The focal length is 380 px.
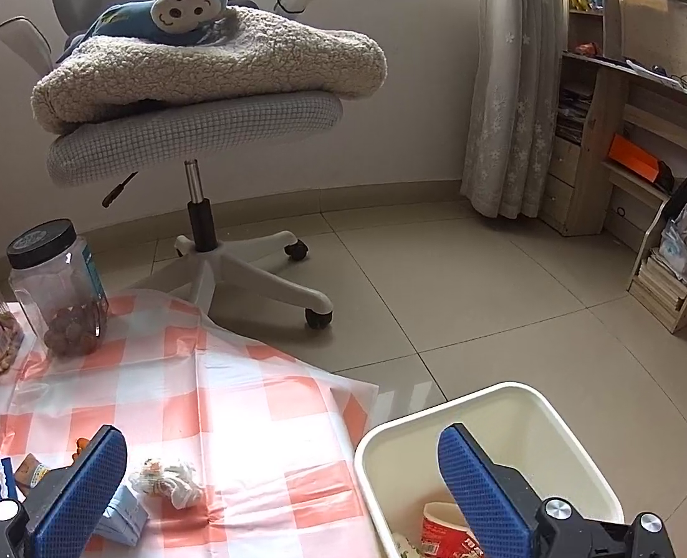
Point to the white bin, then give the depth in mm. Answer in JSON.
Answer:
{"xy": [522, 421], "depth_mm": 381}

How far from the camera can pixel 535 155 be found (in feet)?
4.060

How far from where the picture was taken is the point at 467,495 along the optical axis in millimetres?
88

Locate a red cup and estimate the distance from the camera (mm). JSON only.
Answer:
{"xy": [450, 546], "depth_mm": 407}

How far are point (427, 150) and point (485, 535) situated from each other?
148.4 cm

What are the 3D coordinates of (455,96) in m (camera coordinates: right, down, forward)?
(0.449, -0.707, 1.327)

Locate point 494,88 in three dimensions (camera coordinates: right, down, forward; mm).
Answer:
(521, -641, 1104)

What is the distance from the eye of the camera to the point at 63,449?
0.284 metres

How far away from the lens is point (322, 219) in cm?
135.7

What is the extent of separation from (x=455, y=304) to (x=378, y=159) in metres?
0.677

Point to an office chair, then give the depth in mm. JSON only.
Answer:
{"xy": [197, 122], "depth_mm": 452}

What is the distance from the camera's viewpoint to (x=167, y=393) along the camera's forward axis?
14.19 inches

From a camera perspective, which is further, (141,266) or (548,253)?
(548,253)

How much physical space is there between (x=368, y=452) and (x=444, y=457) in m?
0.244

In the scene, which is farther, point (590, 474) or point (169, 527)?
point (590, 474)

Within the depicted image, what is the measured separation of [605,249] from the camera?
131.2 cm

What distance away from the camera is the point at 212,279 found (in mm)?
817

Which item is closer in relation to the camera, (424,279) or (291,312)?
(291,312)

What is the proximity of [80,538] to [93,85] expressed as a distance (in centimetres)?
53.0

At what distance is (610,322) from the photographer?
3.011 ft
